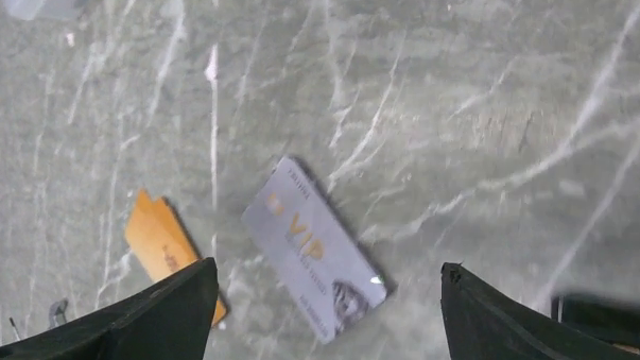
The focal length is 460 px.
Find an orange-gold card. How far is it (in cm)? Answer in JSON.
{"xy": [158, 241], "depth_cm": 32.8}
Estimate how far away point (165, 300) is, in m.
0.108
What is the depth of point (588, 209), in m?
0.162
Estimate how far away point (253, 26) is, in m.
0.243
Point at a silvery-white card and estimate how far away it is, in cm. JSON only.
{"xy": [330, 278], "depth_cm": 23.4}
